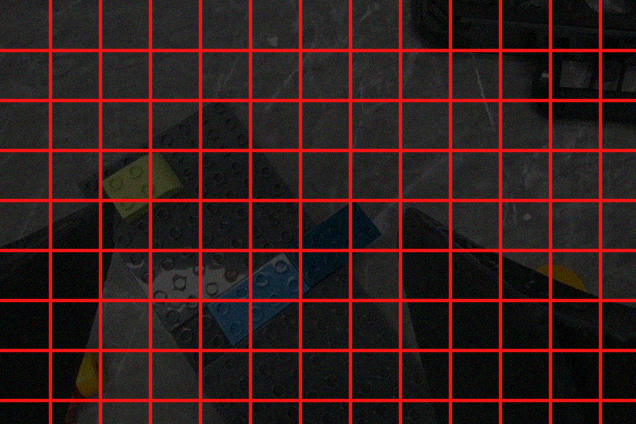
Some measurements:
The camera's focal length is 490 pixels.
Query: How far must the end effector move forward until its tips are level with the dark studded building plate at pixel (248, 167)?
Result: about 14.9 centimetres
